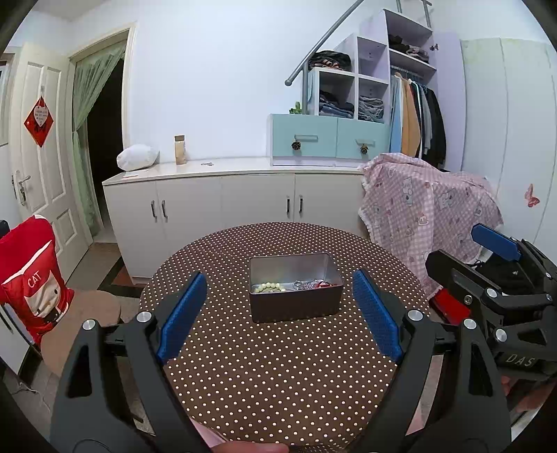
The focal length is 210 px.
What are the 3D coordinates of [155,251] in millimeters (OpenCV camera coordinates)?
(-762, 218, 1151)

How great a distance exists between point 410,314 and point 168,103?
65.72 inches

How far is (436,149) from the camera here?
111.7 cm

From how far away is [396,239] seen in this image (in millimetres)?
964

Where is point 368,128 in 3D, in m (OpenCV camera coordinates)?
(0.524, -0.515, 1.122)

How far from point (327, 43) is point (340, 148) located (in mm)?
868

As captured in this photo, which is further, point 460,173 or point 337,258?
point 460,173

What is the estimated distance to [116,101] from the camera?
135.1cm

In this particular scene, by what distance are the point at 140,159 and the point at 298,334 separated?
140.8 cm

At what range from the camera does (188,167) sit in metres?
1.16

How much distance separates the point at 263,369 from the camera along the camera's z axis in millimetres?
227

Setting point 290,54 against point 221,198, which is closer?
point 221,198

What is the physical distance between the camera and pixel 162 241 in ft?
3.71

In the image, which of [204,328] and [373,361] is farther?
[204,328]

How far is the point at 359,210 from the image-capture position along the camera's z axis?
1198 millimetres

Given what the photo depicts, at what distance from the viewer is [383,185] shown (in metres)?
1.06

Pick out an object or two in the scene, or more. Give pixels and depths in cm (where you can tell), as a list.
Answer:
- brown polka-dot cloth [278,365]: 23.4 cm
- pale bead bracelet [267,287]
- silver chain [304,284]
- white cabinet [226,206]: 110.5 cm
- bottle [180,149]: 125.8 cm
- red cover [31,282]

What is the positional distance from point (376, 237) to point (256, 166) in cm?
78.8
